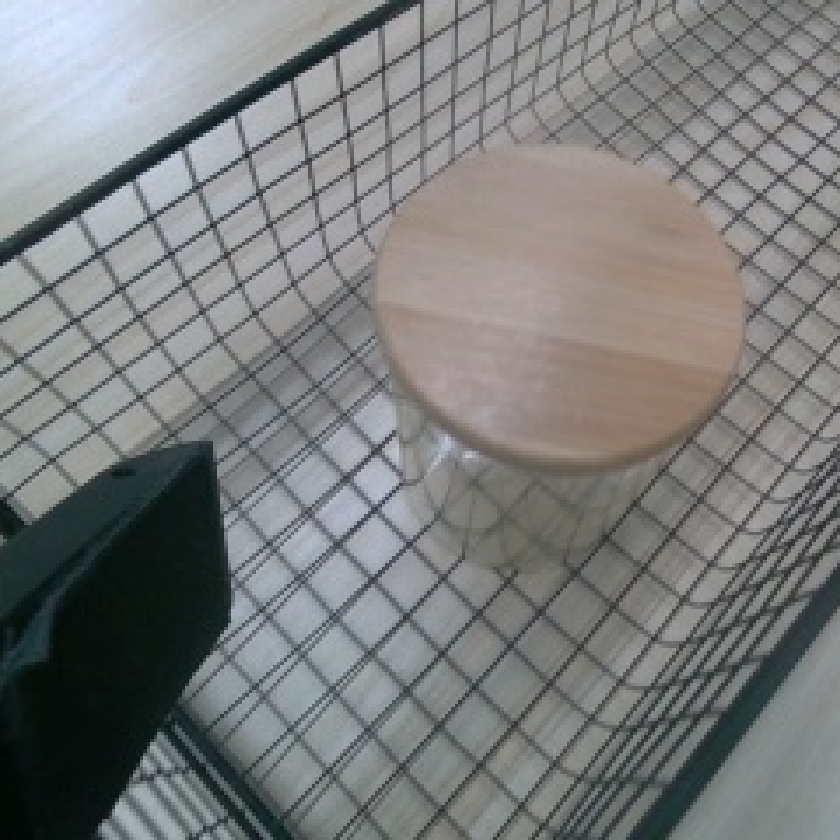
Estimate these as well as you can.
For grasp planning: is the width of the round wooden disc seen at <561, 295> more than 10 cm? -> no
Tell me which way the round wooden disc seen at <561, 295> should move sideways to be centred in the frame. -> left
